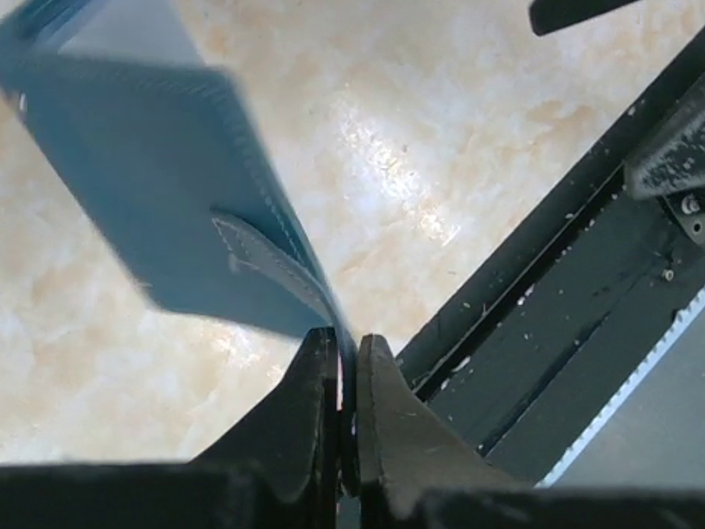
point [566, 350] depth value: 0.463 metres
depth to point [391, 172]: 0.394 metres
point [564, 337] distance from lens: 0.462 metres
